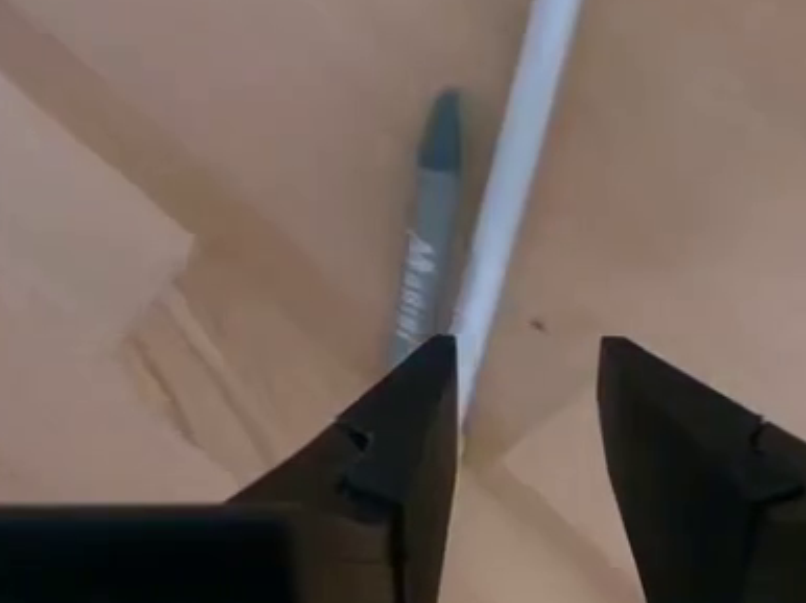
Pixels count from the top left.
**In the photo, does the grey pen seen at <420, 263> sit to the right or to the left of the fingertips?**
Left.

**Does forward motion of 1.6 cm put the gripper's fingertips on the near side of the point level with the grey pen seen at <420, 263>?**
Yes.

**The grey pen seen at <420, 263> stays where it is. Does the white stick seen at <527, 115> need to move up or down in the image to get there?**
Down.

